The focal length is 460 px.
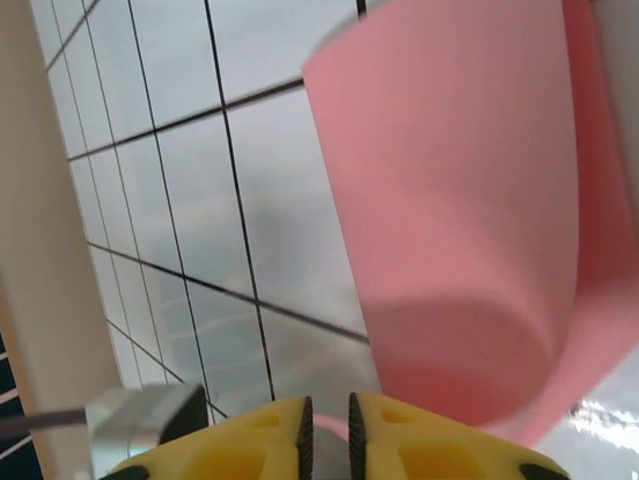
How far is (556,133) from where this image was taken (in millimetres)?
106

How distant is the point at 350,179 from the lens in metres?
0.165

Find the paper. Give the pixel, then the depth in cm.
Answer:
(471,198), 12.8 cm

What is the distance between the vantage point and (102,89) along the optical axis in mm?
377

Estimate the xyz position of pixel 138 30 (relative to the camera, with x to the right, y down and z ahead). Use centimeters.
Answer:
(-11.4, -13.1, 28.7)

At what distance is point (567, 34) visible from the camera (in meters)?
0.099

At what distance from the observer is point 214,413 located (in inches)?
13.41

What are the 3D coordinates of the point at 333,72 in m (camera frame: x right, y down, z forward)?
(0.005, -0.058, 0.159)

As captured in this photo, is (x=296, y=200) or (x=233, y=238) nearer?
(x=296, y=200)

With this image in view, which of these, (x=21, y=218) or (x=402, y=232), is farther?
(x=21, y=218)

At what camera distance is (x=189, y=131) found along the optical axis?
26.2 cm

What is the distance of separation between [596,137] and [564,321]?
0.150 ft

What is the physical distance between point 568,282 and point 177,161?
23.6 cm

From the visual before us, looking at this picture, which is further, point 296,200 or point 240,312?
point 240,312

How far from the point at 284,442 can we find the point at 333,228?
115 millimetres

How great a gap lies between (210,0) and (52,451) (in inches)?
27.33

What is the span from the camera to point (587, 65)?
0.320 feet

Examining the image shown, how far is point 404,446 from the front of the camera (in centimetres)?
6.9
